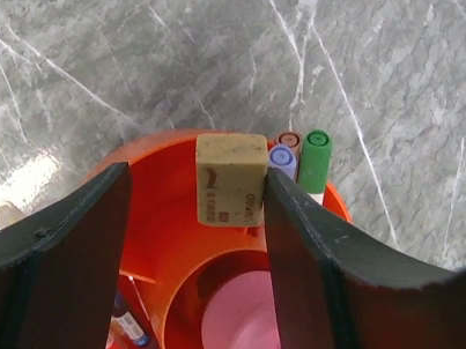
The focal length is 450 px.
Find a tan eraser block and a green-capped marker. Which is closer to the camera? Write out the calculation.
Tan eraser block: pixel (230, 179), depth ≈ 14.0 cm
Green-capped marker: pixel (316, 156), depth ≈ 19.2 cm
Comparison: 14.0 < 19.2
Closer: tan eraser block
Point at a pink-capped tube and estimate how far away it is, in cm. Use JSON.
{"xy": [239, 339], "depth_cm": 14.6}
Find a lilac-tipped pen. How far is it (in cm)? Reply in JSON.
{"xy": [282, 156], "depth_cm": 18.3}
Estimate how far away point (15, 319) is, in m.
0.065
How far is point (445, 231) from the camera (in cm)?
34.5
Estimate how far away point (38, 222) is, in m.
0.094
